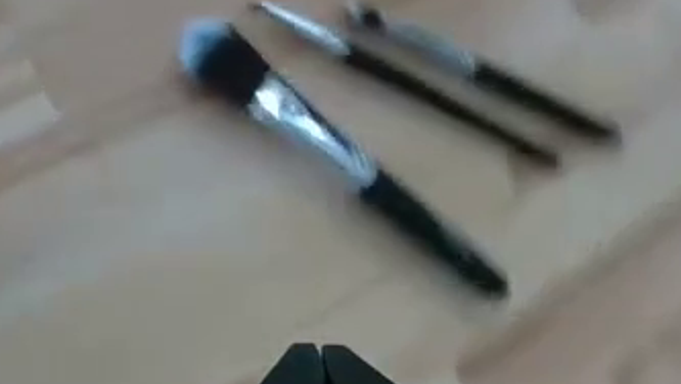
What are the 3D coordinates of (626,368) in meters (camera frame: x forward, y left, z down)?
(0.297, -0.124, 0.078)

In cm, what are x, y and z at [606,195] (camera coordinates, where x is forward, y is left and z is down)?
(29.5, -11.1, 0.2)

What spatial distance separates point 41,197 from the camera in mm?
180

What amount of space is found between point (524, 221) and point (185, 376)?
14.8 centimetres

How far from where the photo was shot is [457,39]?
0.259 metres

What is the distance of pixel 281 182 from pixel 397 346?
0.073 meters

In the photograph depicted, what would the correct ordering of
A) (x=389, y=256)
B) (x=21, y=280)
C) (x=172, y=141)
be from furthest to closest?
1. (x=389, y=256)
2. (x=172, y=141)
3. (x=21, y=280)

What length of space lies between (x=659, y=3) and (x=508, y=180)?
11.9 cm

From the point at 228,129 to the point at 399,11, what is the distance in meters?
0.080

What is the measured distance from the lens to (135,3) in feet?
0.651

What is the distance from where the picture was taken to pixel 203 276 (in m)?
0.203

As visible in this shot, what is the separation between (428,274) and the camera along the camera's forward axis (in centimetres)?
24.6

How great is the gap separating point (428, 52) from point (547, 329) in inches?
4.75

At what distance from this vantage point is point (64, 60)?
186 millimetres

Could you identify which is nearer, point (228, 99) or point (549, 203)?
point (228, 99)

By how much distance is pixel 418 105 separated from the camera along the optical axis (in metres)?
0.248

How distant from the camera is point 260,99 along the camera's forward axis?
20.9 cm

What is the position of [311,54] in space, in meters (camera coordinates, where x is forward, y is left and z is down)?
(0.228, 0.010, -0.046)

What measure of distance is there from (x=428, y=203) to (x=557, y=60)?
0.285ft

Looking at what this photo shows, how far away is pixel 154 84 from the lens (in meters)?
0.199

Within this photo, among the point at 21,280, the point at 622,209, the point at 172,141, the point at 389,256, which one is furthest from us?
the point at 622,209

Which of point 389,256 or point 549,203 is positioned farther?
point 549,203
